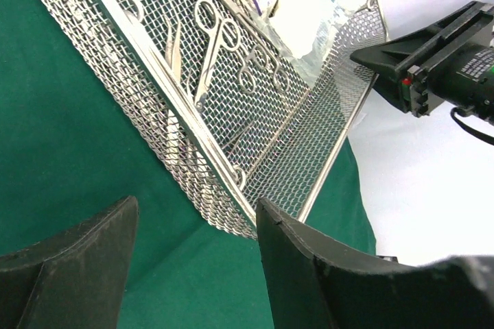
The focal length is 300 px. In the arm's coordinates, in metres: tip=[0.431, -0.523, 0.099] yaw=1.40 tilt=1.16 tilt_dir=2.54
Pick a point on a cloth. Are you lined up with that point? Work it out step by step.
Cloth: at (35, 153)
Going straight down, the gripper lands at: (127, 200)
Gap right in the picture: about -0.058 m
Gap up in the picture: about 0.025 m
Picture right, in the arm's axes = (cos(yaw), sin(yaw)) = (cos(1.40), sin(1.40)) = (0.170, 0.985)
Picture up, in the arm's axes = (-sin(yaw), cos(yaw)) = (-0.985, 0.170)
Move = gap right * picture right + gap up * picture up = -0.058 * (0.170, 0.985) + 0.025 * (-0.985, 0.170) = (-0.034, -0.053) m
Target = tip + move = (0.431, -0.523) + (-0.034, -0.053) = (0.397, -0.576) m
Length of the move = sqrt((-0.034)^2 + (-0.053)^2) = 0.063 m
Lined up (within 0.02 m)? 0.063 >= 0.02, so no
